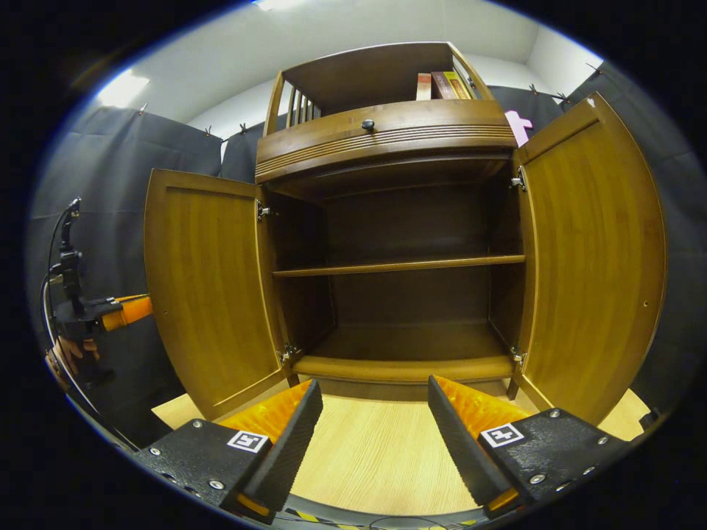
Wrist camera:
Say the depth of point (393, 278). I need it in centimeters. About 83.1 cm.
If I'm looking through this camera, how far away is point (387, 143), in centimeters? About 40.4 cm.
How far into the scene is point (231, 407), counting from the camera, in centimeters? About 35.3 cm.
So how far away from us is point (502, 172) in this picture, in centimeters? About 41.0 cm.
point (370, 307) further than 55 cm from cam Yes.
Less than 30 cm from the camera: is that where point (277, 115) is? No.
